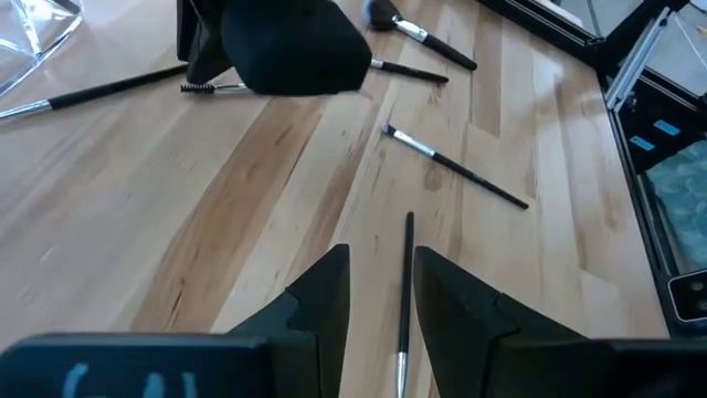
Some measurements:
Input: How much must you move, and which ways, to put your fingers on the slim brush at (x=90, y=94) (centimeters)? Digits only. Use signs: + is right and up and forward.
Output: (-18.5, +4.3, +14.6)
Input: How much must you move, and which ways, to put your fingers on the silver ferrule at (x=38, y=106) (centimeters)? Digits only. Positive means right and up and forward.
Output: (-20.5, +3.7, +12.6)
